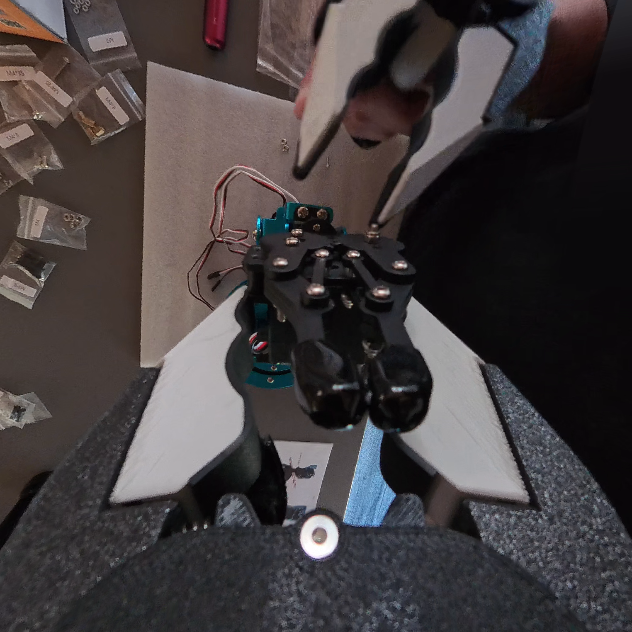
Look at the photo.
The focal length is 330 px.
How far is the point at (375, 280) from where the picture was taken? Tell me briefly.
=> About 10.4 cm.
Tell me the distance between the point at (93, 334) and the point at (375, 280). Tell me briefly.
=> Around 39.4 cm.
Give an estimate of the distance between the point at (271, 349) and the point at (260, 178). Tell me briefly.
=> Approximately 28.3 cm.
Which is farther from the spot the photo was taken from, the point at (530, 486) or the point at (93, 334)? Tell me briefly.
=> The point at (93, 334), I'd say.
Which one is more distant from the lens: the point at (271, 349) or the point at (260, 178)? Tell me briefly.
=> I think the point at (260, 178).
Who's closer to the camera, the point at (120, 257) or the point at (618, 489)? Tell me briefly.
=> the point at (618, 489)
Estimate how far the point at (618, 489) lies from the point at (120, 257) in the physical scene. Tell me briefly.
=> Estimated: 44.6 cm.
